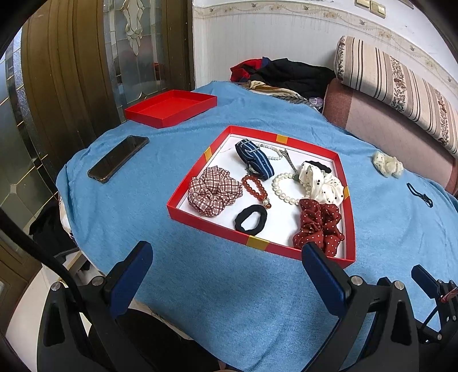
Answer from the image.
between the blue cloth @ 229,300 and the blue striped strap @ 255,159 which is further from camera the blue striped strap
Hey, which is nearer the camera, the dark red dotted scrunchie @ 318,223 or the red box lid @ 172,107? the dark red dotted scrunchie
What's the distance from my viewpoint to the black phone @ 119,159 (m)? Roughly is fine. 0.32 m
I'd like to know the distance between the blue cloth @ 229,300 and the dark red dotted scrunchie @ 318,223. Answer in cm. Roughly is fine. 15 cm
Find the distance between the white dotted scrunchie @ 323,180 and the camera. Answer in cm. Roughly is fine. 24 cm
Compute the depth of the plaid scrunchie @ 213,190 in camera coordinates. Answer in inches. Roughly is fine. 9 in
